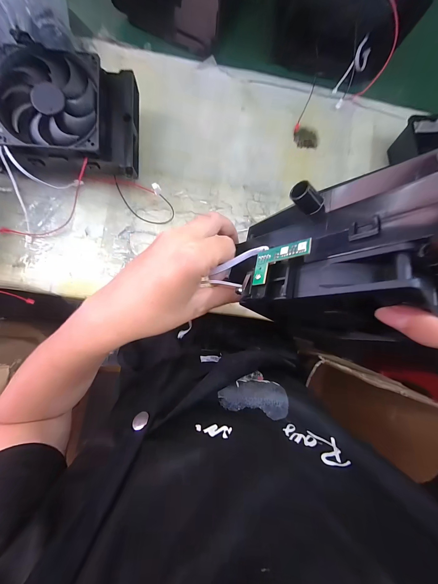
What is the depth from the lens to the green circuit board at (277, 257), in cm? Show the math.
Edges: (252, 278), (311, 239)
Actual size parallel to the image plane: about 4.8 cm
Apparent size = sqrt((311 - 252)^2 + (278 - 239)^2) = 71 px
Focal length: about 240 px
Depth = focal length * actual size / apparent size = 240 * 4.8 / 71 = 16.2 cm
